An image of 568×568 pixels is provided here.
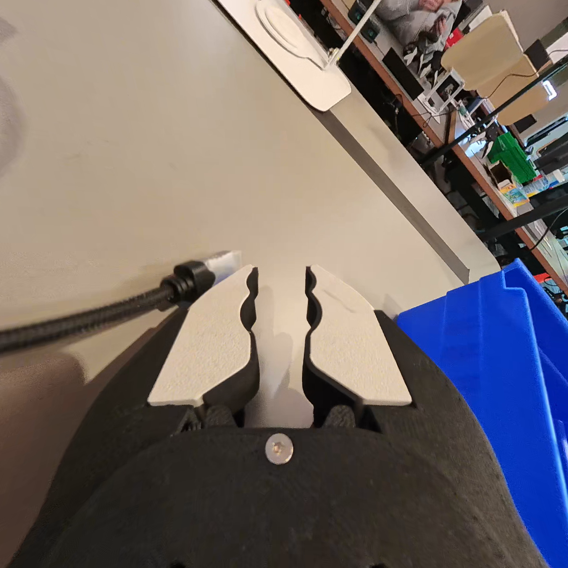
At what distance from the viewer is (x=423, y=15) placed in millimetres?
1391

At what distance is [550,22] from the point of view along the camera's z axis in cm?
407.4

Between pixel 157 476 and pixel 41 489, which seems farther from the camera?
pixel 41 489

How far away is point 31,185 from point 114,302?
0.072m

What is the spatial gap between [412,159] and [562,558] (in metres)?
0.504

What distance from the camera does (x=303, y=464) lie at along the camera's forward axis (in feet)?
0.156

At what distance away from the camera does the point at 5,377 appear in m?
0.094

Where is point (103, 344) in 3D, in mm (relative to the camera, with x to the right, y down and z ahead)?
(-86, 29, 114)

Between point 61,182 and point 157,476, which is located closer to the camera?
point 157,476

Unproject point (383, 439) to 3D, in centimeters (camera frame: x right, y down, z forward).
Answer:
(2.1, 3.3, 5.1)

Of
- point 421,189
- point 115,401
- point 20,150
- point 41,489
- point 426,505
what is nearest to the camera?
point 426,505

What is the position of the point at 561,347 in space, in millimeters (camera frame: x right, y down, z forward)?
(229, 53, 197)

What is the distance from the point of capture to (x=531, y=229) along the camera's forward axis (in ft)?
4.915

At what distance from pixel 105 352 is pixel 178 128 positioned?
0.166 meters

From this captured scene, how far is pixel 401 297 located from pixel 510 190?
5.565 feet

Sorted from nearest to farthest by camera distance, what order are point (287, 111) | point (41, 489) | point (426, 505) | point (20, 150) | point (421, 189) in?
point (426, 505), point (41, 489), point (20, 150), point (287, 111), point (421, 189)

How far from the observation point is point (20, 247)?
0.110 metres

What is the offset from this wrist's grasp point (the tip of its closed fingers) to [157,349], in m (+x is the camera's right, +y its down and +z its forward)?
(-0.040, 0.030, -0.067)

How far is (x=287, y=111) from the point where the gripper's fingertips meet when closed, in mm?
228

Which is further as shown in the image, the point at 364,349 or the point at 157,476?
the point at 364,349

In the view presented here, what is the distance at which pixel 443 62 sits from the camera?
117.4cm

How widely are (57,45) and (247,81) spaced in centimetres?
15.6

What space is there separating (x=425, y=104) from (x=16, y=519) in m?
1.843

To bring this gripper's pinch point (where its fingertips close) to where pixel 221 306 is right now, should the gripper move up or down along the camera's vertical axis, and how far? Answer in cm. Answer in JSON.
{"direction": "down", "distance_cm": 1.8}

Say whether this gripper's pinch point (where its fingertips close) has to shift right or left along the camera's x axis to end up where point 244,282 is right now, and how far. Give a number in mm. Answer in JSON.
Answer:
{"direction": "left", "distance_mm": 17}

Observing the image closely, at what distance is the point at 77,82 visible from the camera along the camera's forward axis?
0.152 metres

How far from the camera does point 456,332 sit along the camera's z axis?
0.171 m
